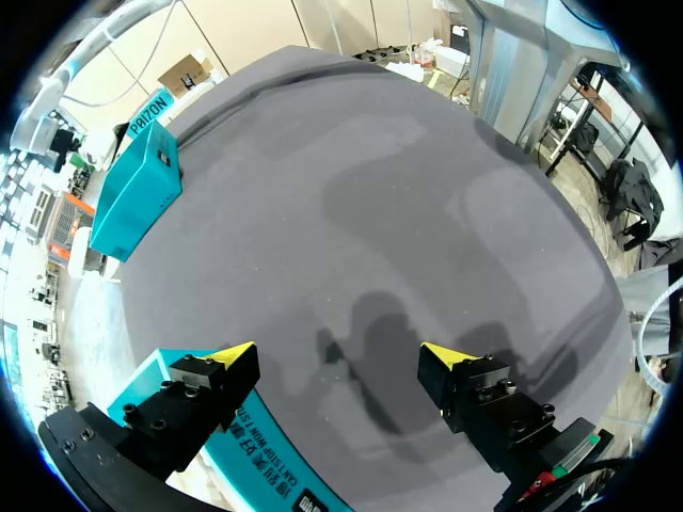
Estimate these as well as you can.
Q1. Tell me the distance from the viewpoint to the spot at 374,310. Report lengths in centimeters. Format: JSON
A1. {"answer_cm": 28.2}

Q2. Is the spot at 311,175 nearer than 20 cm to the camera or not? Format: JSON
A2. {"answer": false}

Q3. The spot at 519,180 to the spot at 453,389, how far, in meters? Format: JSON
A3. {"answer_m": 0.407}

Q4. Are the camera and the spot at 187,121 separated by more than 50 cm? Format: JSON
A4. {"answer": true}

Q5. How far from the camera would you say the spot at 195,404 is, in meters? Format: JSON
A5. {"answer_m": 0.050}

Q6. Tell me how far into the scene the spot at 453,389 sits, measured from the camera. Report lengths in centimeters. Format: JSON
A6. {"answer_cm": 6.7}

